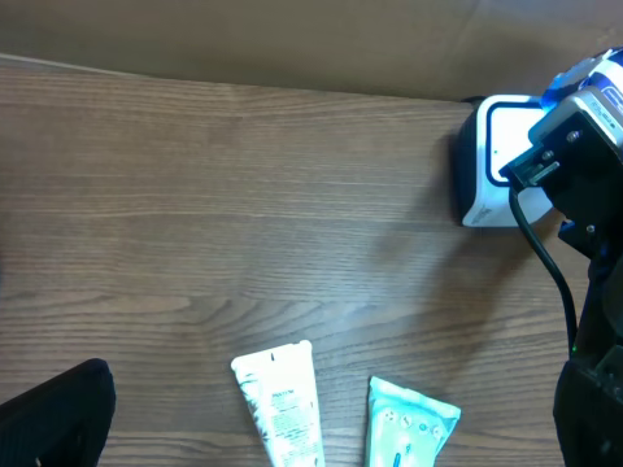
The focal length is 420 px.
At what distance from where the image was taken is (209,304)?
0.424 m

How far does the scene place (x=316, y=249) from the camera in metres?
0.450

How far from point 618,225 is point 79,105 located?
0.520m

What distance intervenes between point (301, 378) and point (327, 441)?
0.221ft

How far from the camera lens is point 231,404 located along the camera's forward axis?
0.398 m

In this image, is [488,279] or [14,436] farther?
[488,279]

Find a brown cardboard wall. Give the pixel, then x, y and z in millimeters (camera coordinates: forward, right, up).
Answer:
[300,39], at (443, -11, 204)

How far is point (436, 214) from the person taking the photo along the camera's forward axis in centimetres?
47.4

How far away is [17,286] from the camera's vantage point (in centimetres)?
41.3

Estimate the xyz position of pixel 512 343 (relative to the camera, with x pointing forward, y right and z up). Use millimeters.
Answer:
(437, 213, -116)

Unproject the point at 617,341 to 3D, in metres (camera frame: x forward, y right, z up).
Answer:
(0.195, 0.147, -0.052)

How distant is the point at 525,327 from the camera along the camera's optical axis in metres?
0.444

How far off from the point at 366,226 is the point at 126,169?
26.6 cm

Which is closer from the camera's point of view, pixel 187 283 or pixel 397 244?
pixel 187 283

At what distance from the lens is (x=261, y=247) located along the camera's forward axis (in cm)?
44.5

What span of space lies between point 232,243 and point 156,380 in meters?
0.150

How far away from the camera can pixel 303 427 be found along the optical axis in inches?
14.37

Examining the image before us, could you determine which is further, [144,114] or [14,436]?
[144,114]
